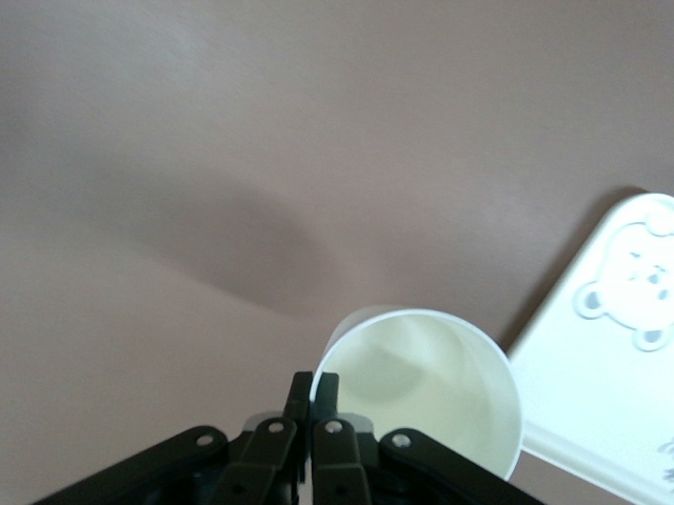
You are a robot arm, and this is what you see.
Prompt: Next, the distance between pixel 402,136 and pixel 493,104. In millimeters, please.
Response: 65

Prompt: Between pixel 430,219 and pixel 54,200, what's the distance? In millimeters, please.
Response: 260

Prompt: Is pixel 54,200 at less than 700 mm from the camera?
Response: yes

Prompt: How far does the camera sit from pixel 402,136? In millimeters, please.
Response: 277

